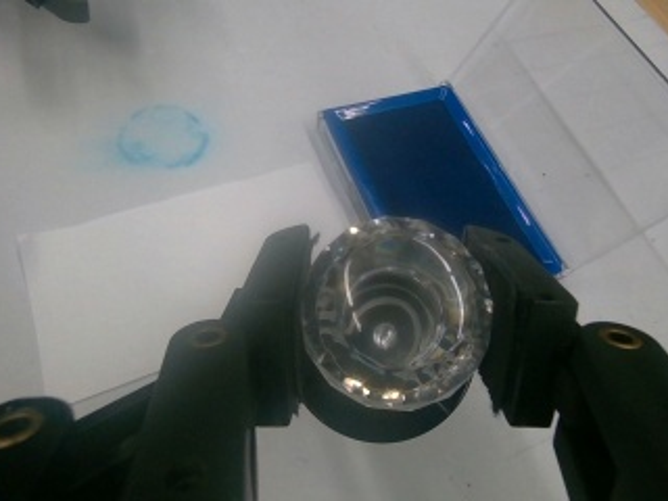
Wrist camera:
Comparing the spot at pixel 266,439 with the spot at pixel 481,312, the object at greater depth is the spot at pixel 266,439.
The estimated depth of the spot at pixel 658,322 from the camera is 23.6 cm.
The camera is separated from the spot at pixel 163,318 by 21.1 cm.
Measured point to point, the spot at pixel 481,312 and the spot at pixel 658,322 are 21.5 cm apart.
